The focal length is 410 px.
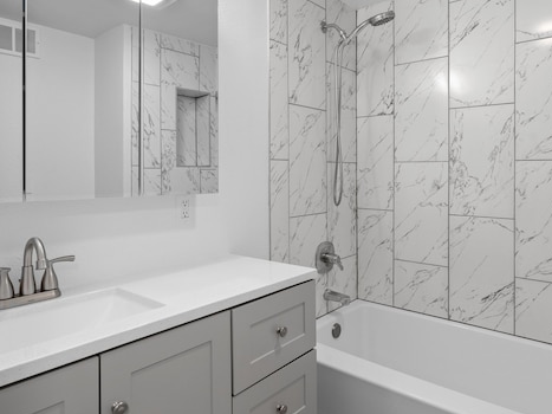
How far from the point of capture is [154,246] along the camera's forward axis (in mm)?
1582

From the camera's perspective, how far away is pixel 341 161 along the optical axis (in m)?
2.46

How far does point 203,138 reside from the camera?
5.45 feet

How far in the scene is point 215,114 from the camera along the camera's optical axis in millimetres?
1724

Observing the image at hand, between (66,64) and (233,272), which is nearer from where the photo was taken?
(66,64)

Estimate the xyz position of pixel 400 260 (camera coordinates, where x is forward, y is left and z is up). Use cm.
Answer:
(251, -77, -33)

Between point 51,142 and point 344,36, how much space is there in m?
1.69

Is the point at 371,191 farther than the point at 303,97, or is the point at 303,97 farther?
the point at 371,191

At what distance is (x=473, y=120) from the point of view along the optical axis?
7.09 ft

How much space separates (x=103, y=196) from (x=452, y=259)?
1.86 m

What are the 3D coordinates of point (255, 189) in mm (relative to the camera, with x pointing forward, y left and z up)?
(1986, 96, 87)

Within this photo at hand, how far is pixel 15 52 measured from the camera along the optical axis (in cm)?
115

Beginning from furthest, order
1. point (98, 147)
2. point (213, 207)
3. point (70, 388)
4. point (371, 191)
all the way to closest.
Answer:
point (371, 191) > point (213, 207) > point (98, 147) > point (70, 388)

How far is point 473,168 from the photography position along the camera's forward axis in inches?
86.0

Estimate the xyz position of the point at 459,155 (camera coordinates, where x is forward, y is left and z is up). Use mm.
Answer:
(2228, -1029, 290)

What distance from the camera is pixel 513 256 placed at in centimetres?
209

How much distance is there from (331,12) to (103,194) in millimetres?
1783

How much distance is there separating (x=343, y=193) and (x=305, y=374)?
1290 millimetres

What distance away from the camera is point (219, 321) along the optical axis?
46.4 inches

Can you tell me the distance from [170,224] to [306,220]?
0.87m

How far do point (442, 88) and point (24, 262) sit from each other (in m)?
2.15

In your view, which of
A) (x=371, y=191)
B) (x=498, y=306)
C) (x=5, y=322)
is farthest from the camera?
(x=371, y=191)

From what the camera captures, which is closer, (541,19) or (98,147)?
(98,147)
